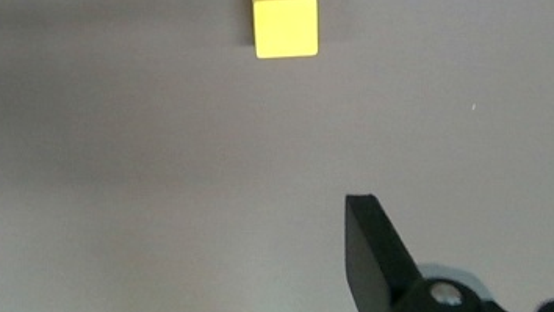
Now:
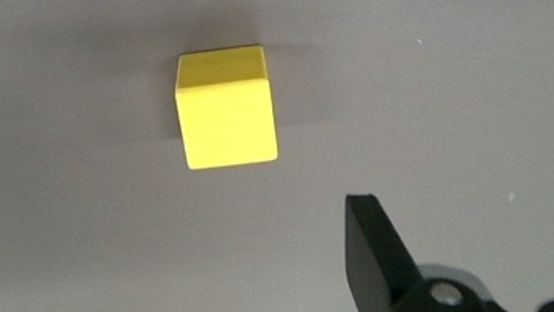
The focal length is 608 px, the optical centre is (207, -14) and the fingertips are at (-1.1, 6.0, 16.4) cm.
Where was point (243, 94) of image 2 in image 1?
[298, 4]
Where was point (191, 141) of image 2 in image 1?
[260, 37]
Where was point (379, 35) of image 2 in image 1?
out of view
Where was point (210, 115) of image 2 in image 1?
[274, 18]
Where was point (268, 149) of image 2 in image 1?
[312, 46]
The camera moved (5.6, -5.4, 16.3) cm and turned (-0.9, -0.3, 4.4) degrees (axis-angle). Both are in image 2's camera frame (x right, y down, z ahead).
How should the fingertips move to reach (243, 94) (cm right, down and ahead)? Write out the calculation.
Match in image 1: (298, 4)
Lens distortion: small
With the camera's turn undone = (298, 4) rotated by (0.9, 0.3, -4.4) degrees = (302, -13)
Disparity in y = -13 - 94 = -107 px
Pixels from centre = -13 - (-14) = 1 px
Depth = (focal length · move down - pixels from centre · move ahead) / disparity = (608 · (-5.4) - 1 · 16.3) / (-107) = (-3283.2 - 16.3) / (-107) = -3299.5 / (-107) = 30.8 cm
Right of the camera = (x - centre x) · depth / focal length = (243 - 207) · 30.8 / 608 = 1.8 cm
Down from the camera = (y - centre y) · depth / focal length = (94 - (-14)) · 30.8 / 608 = 5.5 cm
From the fingertips = (right, down, depth) - fingertips = (1.8, 5.5, 30.8) - (-1.1, 6.0, 16.4) = (2.9, -0.5, 14.4) cm
Between the fingers? no
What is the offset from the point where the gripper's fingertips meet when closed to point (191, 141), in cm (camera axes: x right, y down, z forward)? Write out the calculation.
Match in image 1: (260, 37)
Lens distortion: small
With the camera's turn undone = (260, 37) rotated by (0.9, 0.3, -4.4) degrees = (267, 23)
Disparity in y = 23 - 141 = -118 px
Pixels from centre = 23 - (-14) = 37 px
Depth = (focal length · move down - pixels from centre · move ahead) / disparity = (608 · (-5.4) - 37 · 16.3) / (-118) = (-3283.2 - 603.1) / (-118) = -3886.3 / (-118) = 32.9 cm
Right of the camera = (x - centre x) · depth / focal length = (191 - 207) · 32.9 / 608 = -0.9 cm
Down from the camera = (y - centre y) · depth / focal length = (141 - (-14)) · 32.9 / 608 = 8.4 cm
From the fingertips = (right, down, depth) - fingertips = (-0.9, 8.4, 32.9) - (-1.1, 6.0, 16.4) = (0.2, 2.4, 16.5) cm
Between the fingers? no
